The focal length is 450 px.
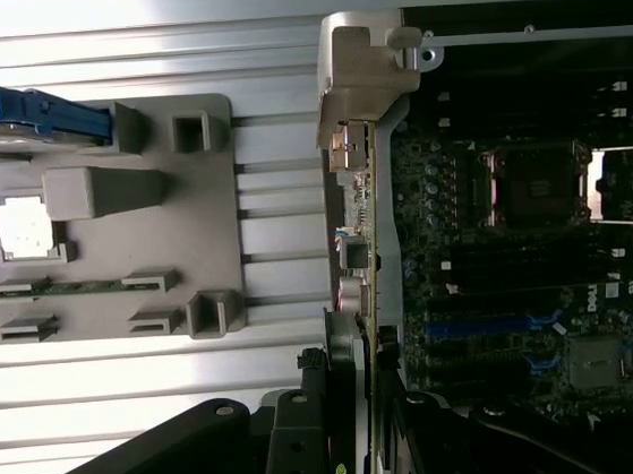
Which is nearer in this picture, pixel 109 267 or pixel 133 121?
pixel 133 121

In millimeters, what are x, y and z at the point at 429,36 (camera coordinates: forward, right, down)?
(213, 55, -97)

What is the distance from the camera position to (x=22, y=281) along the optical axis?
0.39 m

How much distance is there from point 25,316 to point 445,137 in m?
0.40

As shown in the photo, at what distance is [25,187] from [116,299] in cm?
12.2

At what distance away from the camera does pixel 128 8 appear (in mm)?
366

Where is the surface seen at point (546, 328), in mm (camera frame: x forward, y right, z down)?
(390, 203, 81)

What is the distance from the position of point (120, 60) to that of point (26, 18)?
0.08 meters

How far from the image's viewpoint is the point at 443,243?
37.7 centimetres

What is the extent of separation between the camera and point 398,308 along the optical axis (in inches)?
9.11

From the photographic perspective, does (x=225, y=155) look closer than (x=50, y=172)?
No

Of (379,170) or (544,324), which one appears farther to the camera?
(544,324)

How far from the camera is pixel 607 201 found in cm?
37.5

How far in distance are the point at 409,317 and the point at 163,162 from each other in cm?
25.0

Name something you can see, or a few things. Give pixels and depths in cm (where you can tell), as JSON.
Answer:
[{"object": "grey holder", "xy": [206, 204], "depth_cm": 38.6}, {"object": "square chip", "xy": [26, 230], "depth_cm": 37.2}, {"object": "socket", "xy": [532, 184], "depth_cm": 37.0}, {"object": "gpu", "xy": [356, 220]}, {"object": "memory stick", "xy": [70, 287], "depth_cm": 38.2}, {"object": "board", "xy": [506, 295], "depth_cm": 38.2}]

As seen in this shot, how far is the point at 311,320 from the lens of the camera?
1.326ft

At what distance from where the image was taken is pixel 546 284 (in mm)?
381

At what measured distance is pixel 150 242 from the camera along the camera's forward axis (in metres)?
0.39
